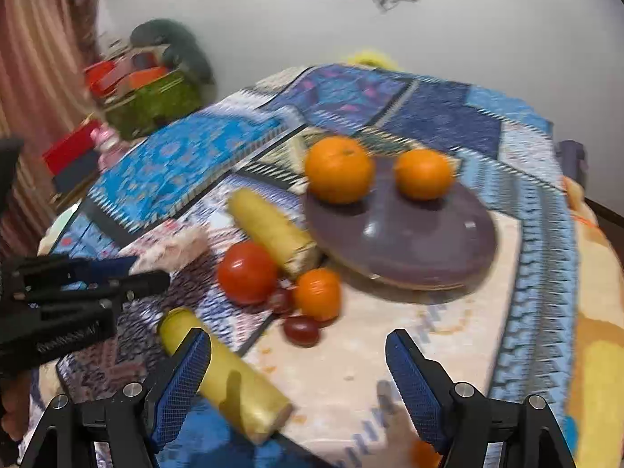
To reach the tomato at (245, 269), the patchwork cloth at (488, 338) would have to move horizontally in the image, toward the left.
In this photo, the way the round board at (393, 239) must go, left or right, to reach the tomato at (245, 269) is left.
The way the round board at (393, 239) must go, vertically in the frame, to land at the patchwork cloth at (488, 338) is down.
